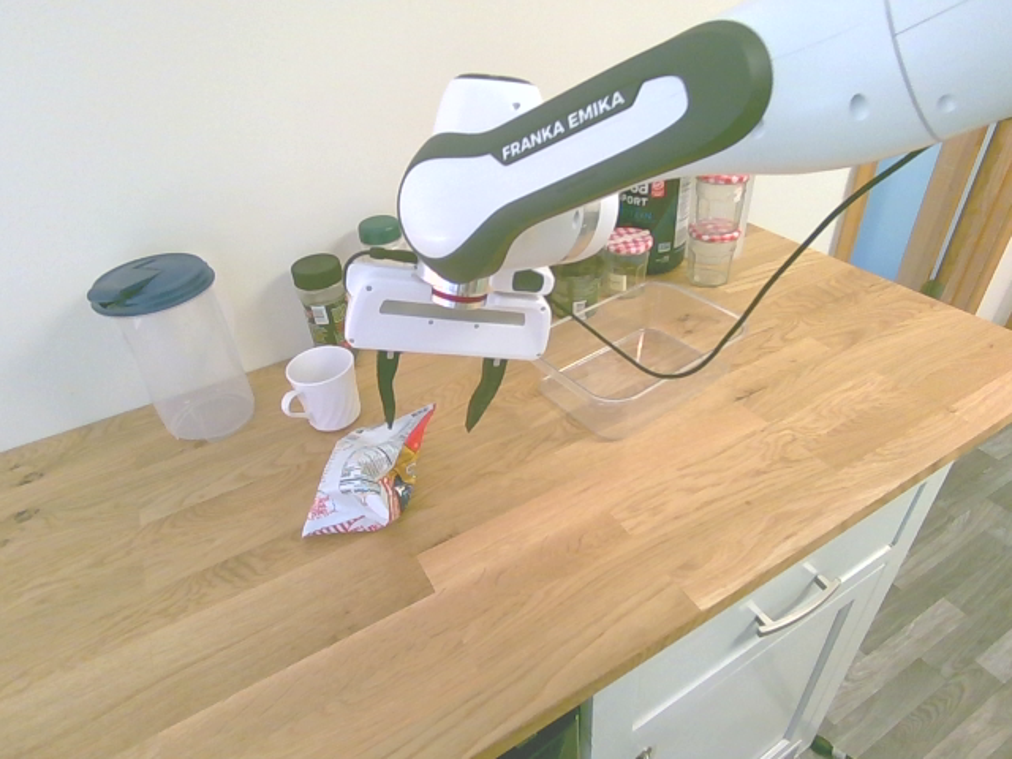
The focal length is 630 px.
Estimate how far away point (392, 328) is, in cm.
59.3
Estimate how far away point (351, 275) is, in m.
0.573
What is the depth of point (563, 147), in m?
0.351
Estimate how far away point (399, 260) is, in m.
0.572
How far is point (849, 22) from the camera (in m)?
0.284
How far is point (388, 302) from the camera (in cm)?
58.1
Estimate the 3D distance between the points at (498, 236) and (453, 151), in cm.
6.2
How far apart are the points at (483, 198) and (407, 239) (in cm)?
7.3
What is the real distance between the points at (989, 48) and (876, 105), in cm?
4.3
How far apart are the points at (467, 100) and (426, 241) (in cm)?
14.5
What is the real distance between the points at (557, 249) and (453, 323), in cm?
17.2
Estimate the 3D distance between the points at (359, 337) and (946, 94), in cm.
46.4
